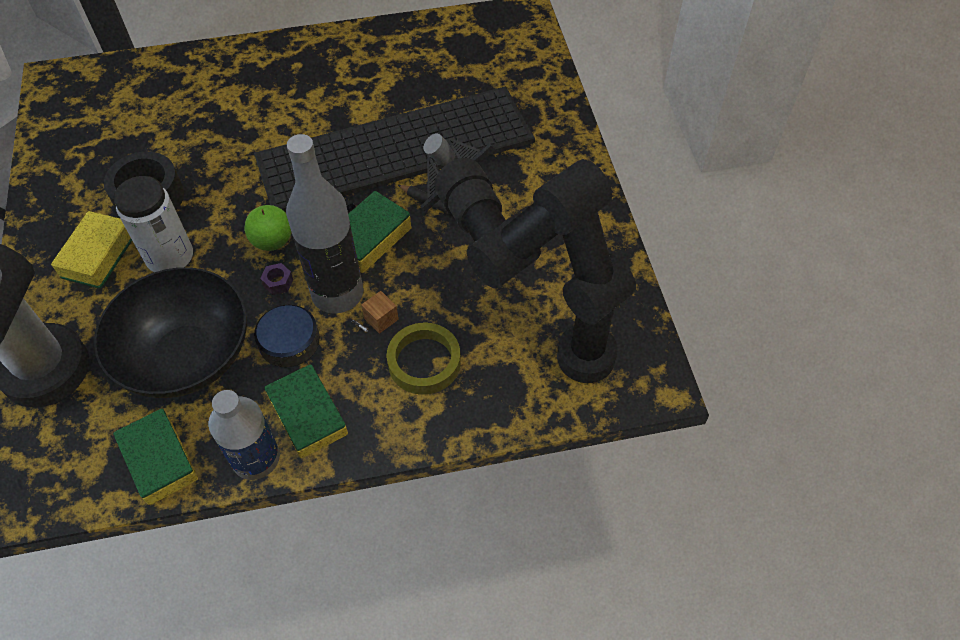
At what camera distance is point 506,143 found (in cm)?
139.6

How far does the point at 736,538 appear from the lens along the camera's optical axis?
1725mm

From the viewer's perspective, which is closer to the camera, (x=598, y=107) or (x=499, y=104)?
(x=499, y=104)

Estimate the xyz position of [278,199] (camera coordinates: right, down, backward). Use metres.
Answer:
(-0.309, -0.185, -1.331)

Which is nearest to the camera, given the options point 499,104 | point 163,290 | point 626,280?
point 626,280

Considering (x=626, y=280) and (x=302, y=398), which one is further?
(x=302, y=398)

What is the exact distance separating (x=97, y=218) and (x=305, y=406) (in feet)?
1.515

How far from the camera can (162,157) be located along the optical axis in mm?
1337

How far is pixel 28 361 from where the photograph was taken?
1109 millimetres

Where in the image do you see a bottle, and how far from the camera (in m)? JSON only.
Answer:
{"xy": [322, 233], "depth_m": 1.086}

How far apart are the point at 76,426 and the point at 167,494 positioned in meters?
0.171

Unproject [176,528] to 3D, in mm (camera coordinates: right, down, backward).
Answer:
(-610, 419, -1743)

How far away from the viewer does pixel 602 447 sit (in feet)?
6.016

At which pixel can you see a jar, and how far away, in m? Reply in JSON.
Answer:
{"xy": [153, 223], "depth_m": 1.179}

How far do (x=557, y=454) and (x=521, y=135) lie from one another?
726mm

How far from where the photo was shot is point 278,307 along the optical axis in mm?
1201

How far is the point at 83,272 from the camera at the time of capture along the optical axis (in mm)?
1236

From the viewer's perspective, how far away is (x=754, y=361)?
194.5cm

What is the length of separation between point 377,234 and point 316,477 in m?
0.369
